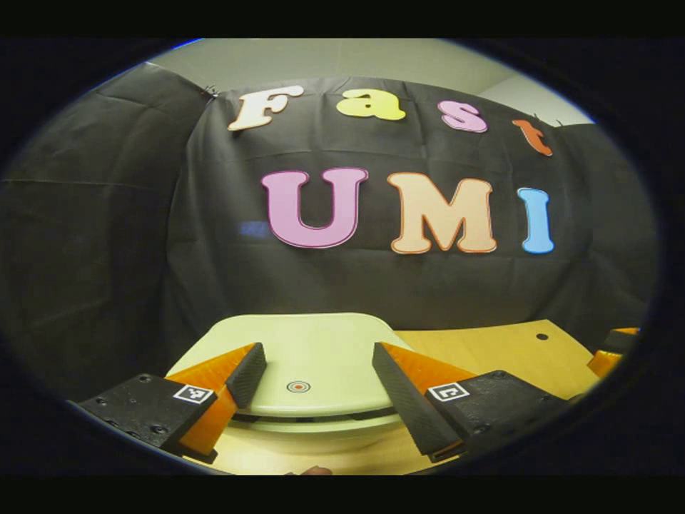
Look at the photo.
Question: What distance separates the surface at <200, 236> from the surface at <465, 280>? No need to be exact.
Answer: 91 cm.

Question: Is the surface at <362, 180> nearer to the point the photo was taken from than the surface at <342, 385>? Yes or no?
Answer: No.

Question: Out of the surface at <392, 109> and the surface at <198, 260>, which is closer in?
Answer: The surface at <392, 109>.

